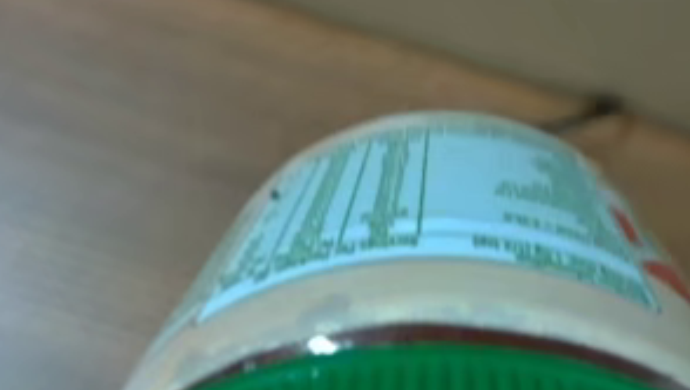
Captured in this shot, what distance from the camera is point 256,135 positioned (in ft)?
1.130

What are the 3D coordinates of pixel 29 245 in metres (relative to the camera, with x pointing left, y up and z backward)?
(0.125, -0.020, -0.324)

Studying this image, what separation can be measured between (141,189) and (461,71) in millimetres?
153

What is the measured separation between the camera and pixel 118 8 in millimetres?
373

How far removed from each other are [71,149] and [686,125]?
10.97 inches

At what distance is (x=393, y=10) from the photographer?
35.0cm

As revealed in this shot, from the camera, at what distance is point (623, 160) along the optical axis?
1.124ft

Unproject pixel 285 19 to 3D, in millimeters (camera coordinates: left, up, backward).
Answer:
(28, 85, -372)

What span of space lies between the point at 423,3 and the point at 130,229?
158 millimetres

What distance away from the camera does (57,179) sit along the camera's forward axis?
33.6cm

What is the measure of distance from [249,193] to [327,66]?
73mm

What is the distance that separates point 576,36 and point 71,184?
22.4cm

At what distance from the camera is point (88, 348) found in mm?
307

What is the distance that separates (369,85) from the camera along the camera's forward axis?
35.5 cm

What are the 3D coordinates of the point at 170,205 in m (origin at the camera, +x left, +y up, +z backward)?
(0.072, -0.004, -0.331)

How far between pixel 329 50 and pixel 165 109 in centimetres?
8.0

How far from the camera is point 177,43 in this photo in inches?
14.36

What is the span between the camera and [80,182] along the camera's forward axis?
33.6cm
